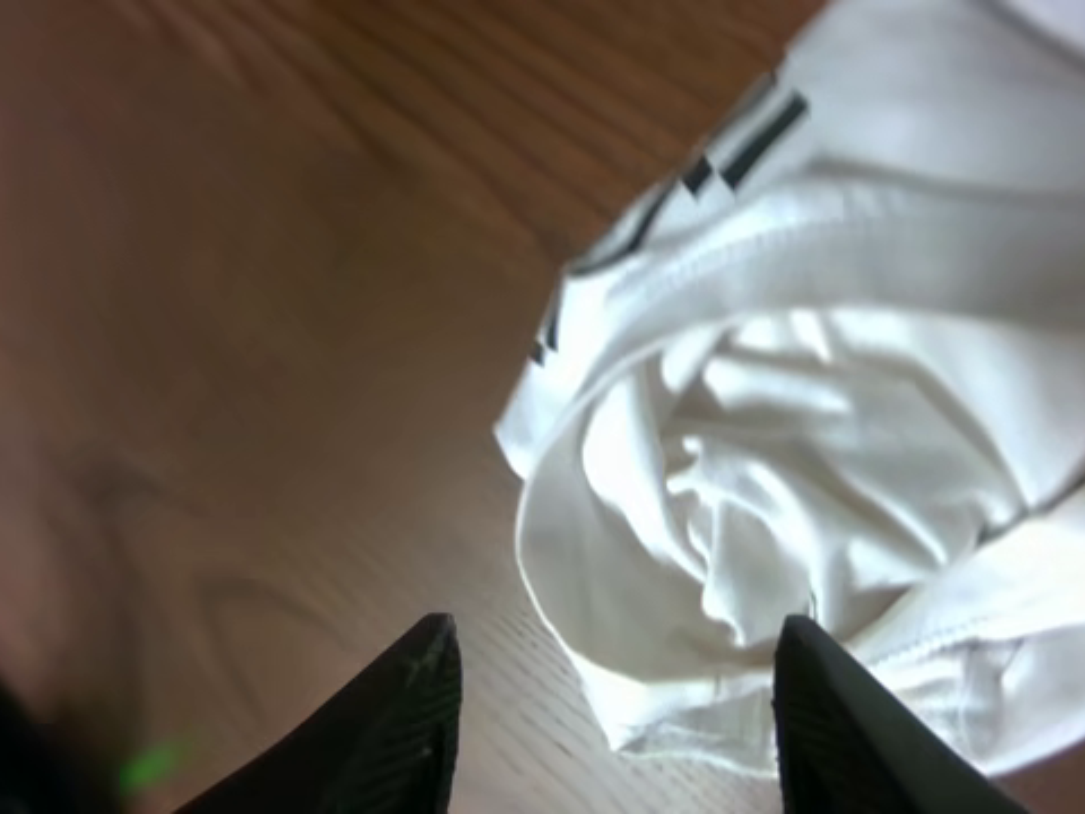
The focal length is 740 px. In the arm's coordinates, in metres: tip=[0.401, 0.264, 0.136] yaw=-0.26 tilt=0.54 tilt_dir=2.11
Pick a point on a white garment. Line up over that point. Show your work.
White garment: at (930, 405)
Where the gripper would land: (805, 489)
Offset right in the image ≈ 0.035 m
Offset up in the image ≈ 0.030 m
Image right, in the arm's axes = (cos(yaw), sin(yaw)) = (cos(-0.26), sin(-0.26)) = (0.966, -0.257)
Image up, in the arm's axes = (-sin(yaw), cos(yaw)) = (0.257, 0.966)
Move = offset right × image right + offset up × image up = 0.035 × (0.966, -0.257) + 0.030 × (0.257, 0.966) = (0.042, 0.020) m
Target = tip + move = (0.401, 0.264) + (0.042, 0.020) = (0.443, 0.284) m
Length of the move = √(0.042² + 0.020²) = 0.047 m
Lined up before moving (within 0.02 m)? 0.047 ≥ 0.02, so no
